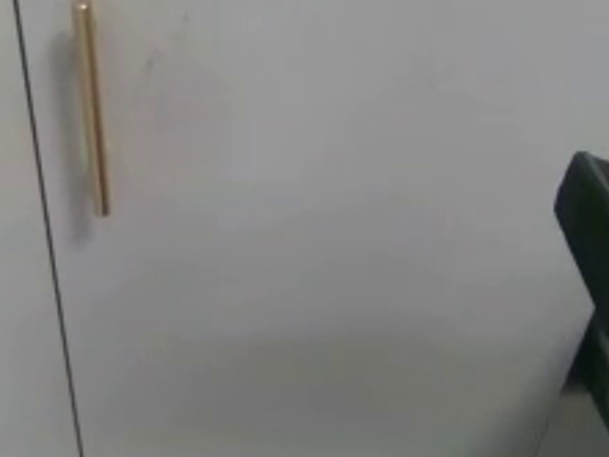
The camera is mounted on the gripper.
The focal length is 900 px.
Estimate the real-world distance between the surface at [130, 108] and the surface at [345, 287]. Reply in plain English. Straight-line distance, the surface at [130, 108] to the surface at [345, 287]: 222mm.
Depth to the surface at [345, 287], please. Reply in plain English. The camera sees the surface at [345, 287] at a depth of 667mm.
Please tell me the depth of the surface at [166, 94] as seen from the camera. Reply in plain English. From where the picture was taken, the surface at [166, 94] is about 529mm away.
How far from the camera would you say the surface at [312, 293] is? Reply in plain English. From the look of it, the surface at [312, 293] is 667mm from the camera.
Check whether the distance from the camera to the surface at [81, 262] exceeds 1000mm. Answer yes or no. No.
Is it more than 1000mm from the camera to the surface at [62, 249]? Answer yes or no. No.
